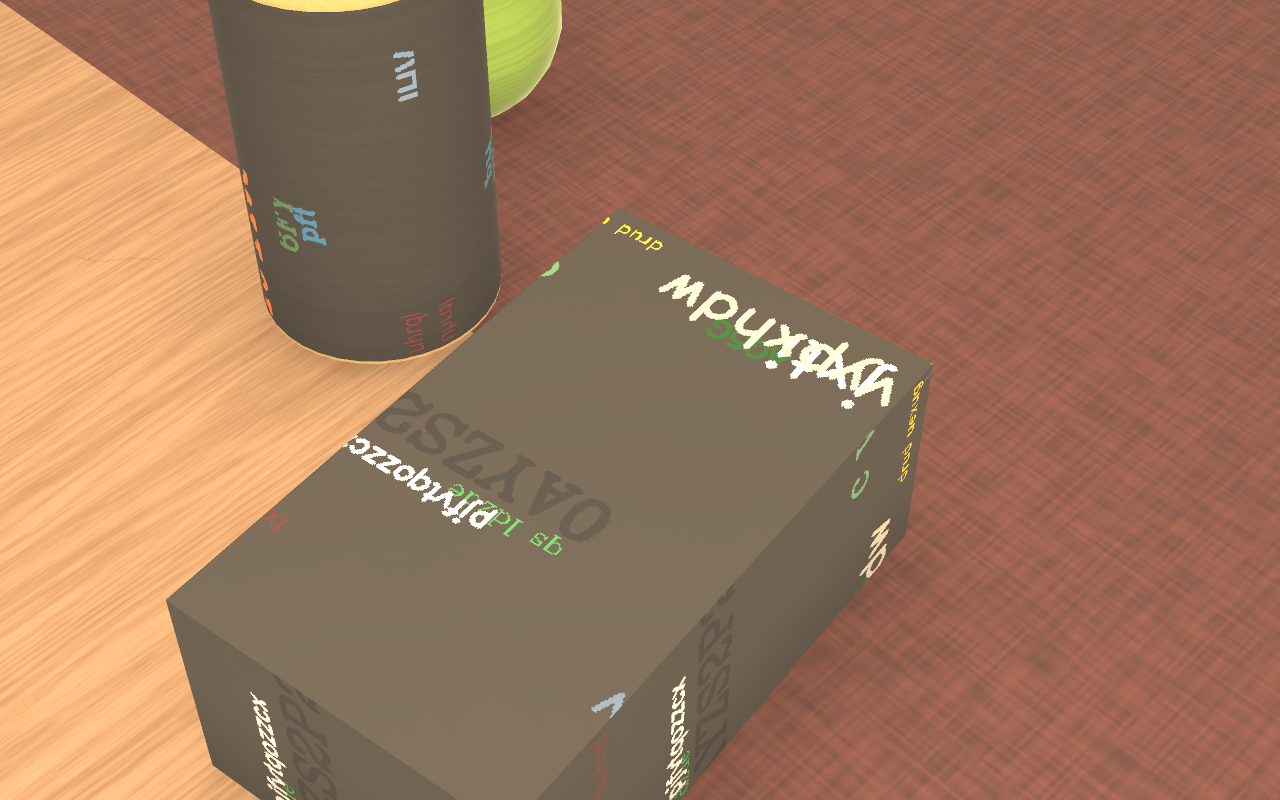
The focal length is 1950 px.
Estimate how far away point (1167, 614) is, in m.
0.47
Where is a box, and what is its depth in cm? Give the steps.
Position in the image: (563, 544)
Endpoints: (416, 384), (727, 743)
Size in the image = sqrt((727 - 416)^2 + (743 - 384)^2) = 475 px
Real size: about 10.6 cm
Depth = focal length * real size / size in the image = 1950 * 10.6 / 475 = 43.5 cm
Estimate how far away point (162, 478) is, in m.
0.50
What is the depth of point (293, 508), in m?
0.41
